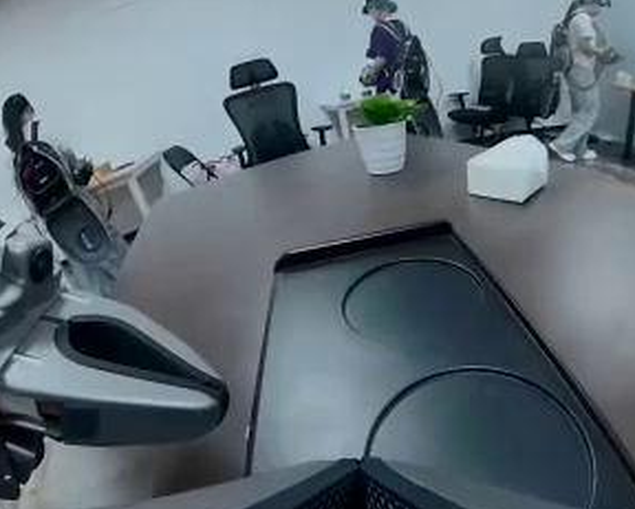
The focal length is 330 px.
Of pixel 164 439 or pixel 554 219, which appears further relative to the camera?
pixel 554 219

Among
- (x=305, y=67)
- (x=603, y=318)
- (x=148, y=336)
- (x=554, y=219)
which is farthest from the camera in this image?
(x=305, y=67)

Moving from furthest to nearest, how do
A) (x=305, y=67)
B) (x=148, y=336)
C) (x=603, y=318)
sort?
(x=305, y=67) > (x=603, y=318) > (x=148, y=336)

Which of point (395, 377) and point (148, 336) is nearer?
point (395, 377)

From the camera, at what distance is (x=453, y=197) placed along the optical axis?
18.98 inches

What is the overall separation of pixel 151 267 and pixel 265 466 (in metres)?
0.491

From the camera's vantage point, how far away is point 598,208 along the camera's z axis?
356 mm

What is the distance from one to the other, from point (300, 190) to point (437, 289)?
534 mm

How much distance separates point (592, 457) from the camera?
0.078 metres

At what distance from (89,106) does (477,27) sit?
3911mm

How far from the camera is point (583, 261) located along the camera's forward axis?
272 millimetres

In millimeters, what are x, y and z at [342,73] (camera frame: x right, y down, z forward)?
(207, -1745, 3054)

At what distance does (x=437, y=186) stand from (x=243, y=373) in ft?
1.434

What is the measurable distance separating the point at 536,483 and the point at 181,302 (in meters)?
0.399

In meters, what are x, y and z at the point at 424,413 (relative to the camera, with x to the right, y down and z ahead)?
(0.042, 0.063, 0.117)

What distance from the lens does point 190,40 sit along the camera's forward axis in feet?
9.011

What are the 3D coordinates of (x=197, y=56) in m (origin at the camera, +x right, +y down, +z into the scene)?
(-1.109, -1.797, 2.810)

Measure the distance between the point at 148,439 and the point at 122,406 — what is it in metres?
0.022

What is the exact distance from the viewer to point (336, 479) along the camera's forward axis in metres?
0.086

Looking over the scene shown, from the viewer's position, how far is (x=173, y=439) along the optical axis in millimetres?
133

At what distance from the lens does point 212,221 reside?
25.75 inches

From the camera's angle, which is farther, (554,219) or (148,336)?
(554,219)

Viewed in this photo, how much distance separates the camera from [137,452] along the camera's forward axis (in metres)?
0.216
